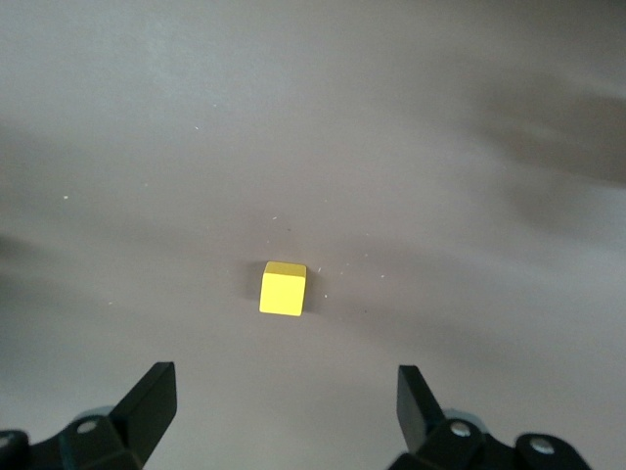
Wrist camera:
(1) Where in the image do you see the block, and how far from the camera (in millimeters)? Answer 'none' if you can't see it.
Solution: x=283, y=288, 443 millimetres
